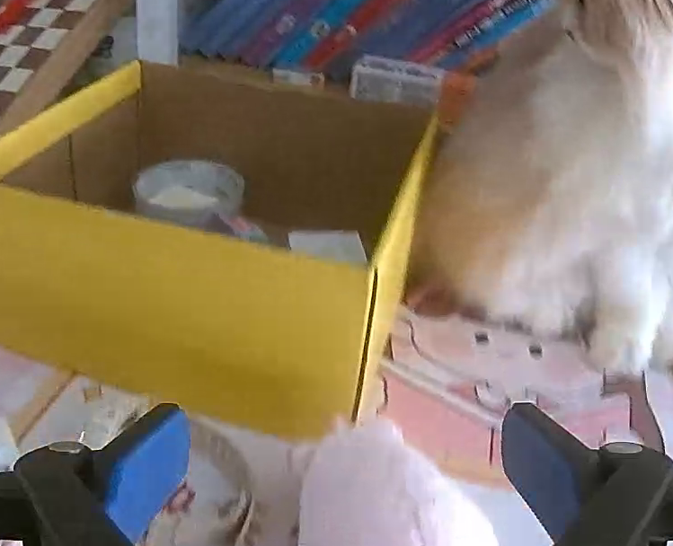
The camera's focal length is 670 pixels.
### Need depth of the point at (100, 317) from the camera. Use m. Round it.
0.32 m

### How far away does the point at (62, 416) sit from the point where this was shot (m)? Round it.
0.34 m

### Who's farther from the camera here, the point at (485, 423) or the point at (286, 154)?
the point at (286, 154)

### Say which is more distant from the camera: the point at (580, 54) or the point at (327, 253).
the point at (327, 253)

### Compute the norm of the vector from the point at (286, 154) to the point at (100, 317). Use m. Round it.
0.21 m

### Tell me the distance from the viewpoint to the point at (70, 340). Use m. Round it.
0.34 m

